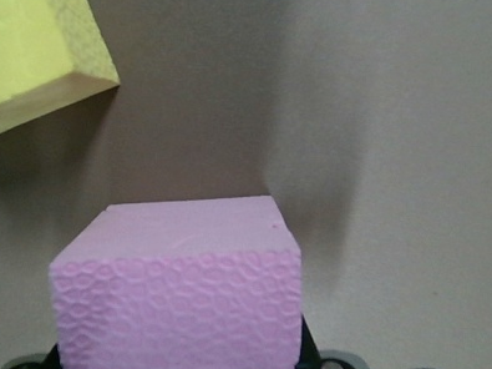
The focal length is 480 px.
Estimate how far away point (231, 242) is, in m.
0.121
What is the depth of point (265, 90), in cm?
17.4
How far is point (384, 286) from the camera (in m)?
0.180
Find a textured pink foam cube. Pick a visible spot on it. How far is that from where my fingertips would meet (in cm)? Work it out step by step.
Where the fingertips would meet: at (191, 321), depth ≈ 16.4 cm
Textured pink foam cube: at (177, 293), depth ≈ 11.4 cm
Ahead = object depth - fingertip depth = 11.4 - 16.4 = -5.0 cm
Right of the fingertips ≈ 0.0 cm
Down from the fingertips ≈ -2.5 cm
Straight-line distance = √(ahead² + right² + down²) = √((-5.0)² + 0.0² + (-2.5)²) = 5.6 cm
